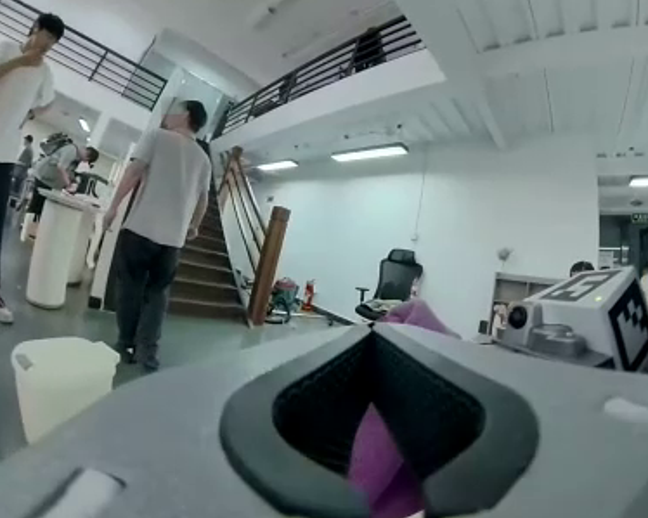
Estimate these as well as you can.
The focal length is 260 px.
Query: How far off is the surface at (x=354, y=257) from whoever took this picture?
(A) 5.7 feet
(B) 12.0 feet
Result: (B)
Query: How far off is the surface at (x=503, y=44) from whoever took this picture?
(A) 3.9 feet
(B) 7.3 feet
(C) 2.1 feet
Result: (A)
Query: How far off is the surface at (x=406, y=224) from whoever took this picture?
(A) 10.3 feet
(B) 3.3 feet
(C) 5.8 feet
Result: (A)
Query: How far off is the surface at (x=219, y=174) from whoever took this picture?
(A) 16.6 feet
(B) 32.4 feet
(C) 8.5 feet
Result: (A)
